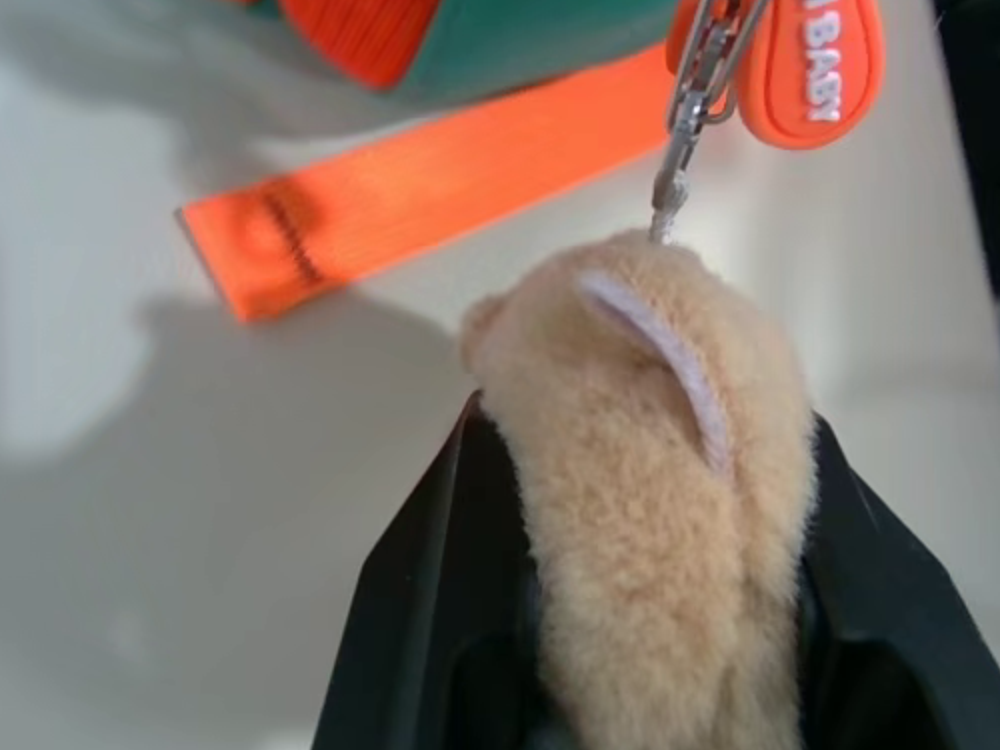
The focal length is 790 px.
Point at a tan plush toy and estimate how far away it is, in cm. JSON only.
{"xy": [643, 393], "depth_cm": 6.5}
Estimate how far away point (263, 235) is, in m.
0.129
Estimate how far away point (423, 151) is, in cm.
14.2
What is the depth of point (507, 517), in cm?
6.5
